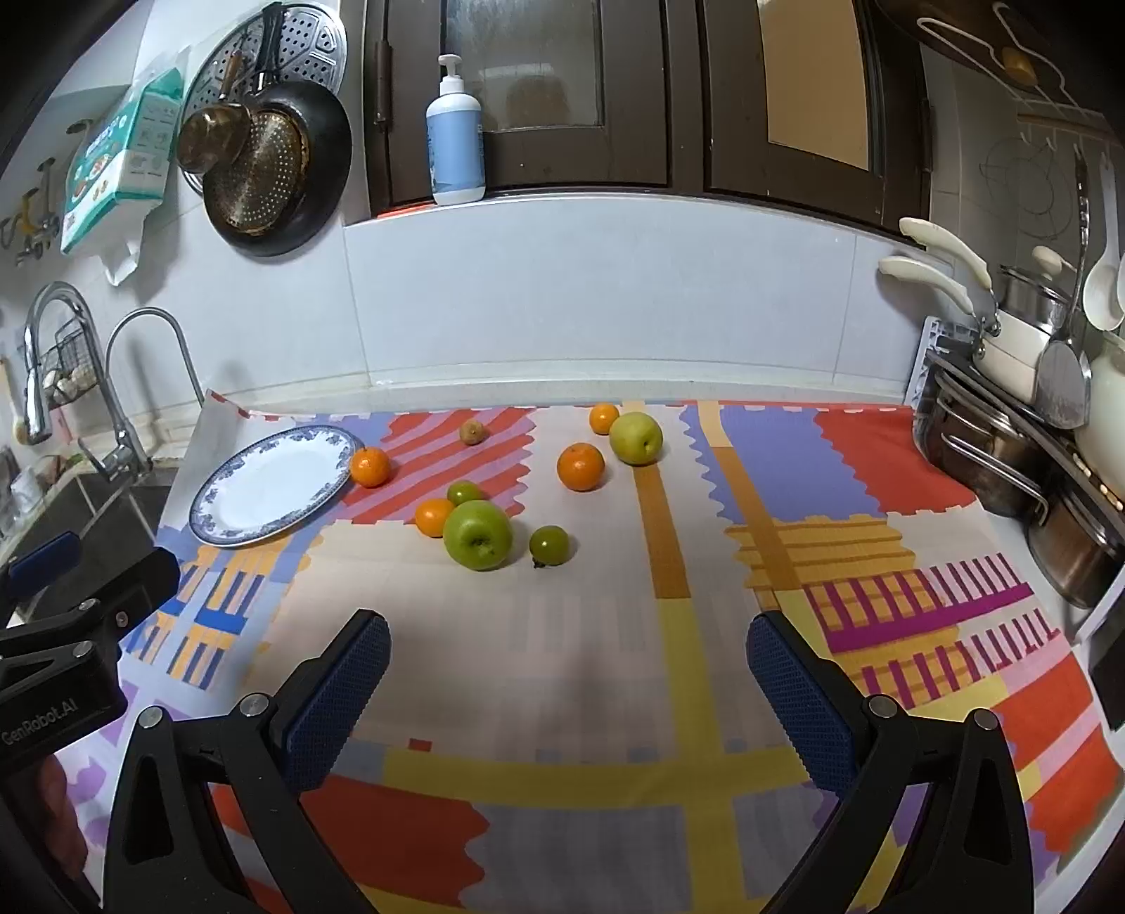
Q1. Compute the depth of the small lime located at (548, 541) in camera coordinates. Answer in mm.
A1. About 301 mm.

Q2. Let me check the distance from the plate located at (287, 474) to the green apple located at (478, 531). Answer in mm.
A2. Straight line: 292 mm.

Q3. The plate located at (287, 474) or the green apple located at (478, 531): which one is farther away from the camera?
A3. The plate.

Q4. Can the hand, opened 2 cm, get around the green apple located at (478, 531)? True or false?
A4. false

